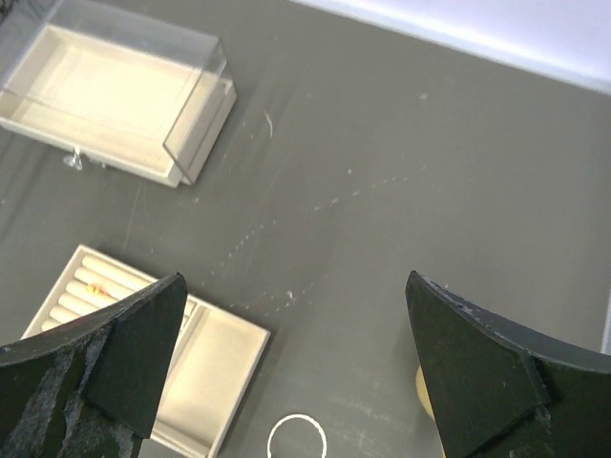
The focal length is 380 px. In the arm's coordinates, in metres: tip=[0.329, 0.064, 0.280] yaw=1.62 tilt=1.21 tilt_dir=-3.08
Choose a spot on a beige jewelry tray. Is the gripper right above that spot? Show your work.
Beige jewelry tray: pixel (220, 345)
Where the gripper would land: (301, 334)
Error right in the picture ≈ -0.086 m
Error up in the picture ≈ -0.013 m
Picture right, in the arm's axes = (cos(yaw), sin(yaw)) = (cos(1.62), sin(1.62)) = (-0.049, 0.999)
Picture up, in the arm's axes = (-sin(yaw), cos(yaw)) = (-0.999, -0.049)
Move = error right × picture right + error up × picture up = -0.086 × (-0.049, 0.999) + (-0.013) × (-0.999, -0.049) = (0.017, -0.085) m
Goal = tip + move = (0.329, 0.064) + (0.017, -0.085) = (0.346, -0.021) m
Distance to move = √(0.017² + (-0.085)²) = 0.087 m
Lined up (within 0.02 m)? 0.087 ≥ 0.02, so no
